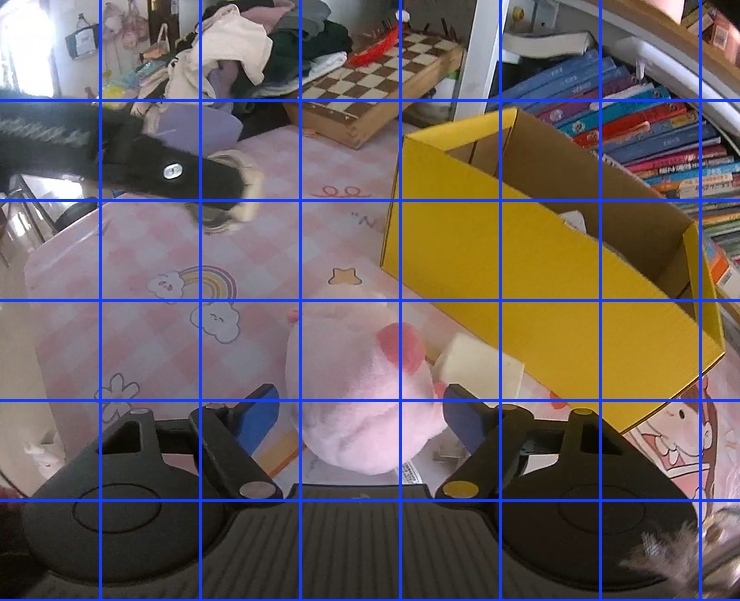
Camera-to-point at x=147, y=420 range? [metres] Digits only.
0.074

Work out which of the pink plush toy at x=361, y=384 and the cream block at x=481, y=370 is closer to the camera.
pink plush toy

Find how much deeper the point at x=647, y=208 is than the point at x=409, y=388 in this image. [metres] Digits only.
0.133

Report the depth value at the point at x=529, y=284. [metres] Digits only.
0.189

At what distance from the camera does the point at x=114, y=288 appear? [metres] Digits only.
0.249

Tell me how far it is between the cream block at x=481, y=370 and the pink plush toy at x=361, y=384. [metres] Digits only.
0.113

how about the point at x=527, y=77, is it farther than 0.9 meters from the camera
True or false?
false

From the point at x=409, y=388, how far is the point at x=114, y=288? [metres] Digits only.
0.269

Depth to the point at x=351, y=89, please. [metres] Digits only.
0.415

